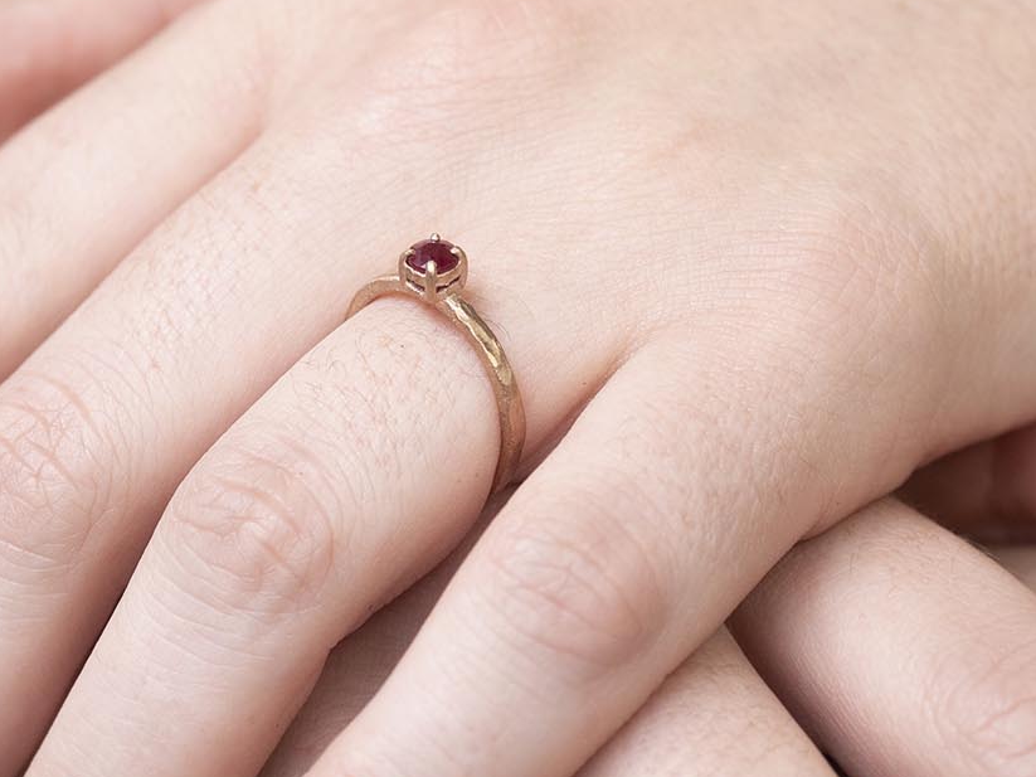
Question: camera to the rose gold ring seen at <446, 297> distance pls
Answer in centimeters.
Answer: Depth: 19.5 cm.

